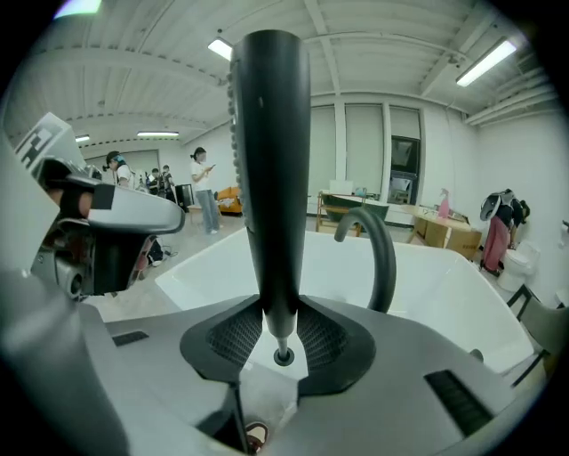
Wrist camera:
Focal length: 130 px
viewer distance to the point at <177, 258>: 154 cm
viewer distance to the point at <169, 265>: 138 cm
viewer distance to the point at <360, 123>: 205 cm
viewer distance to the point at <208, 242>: 200 cm
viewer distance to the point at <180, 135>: 342 cm
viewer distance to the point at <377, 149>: 210 cm
